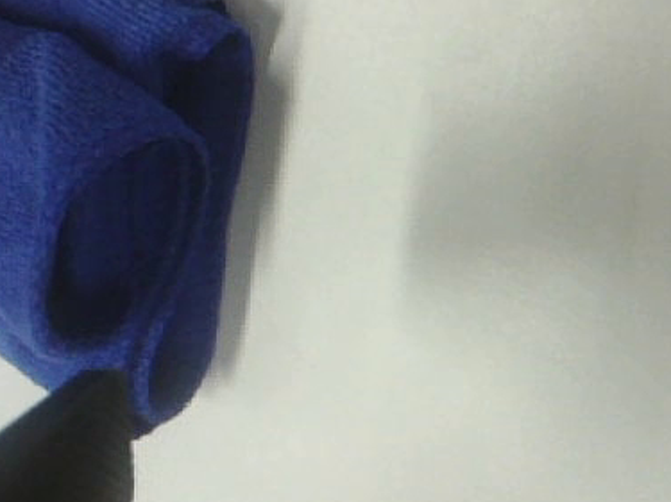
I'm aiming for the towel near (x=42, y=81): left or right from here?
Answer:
left
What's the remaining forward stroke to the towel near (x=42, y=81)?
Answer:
0.049 m
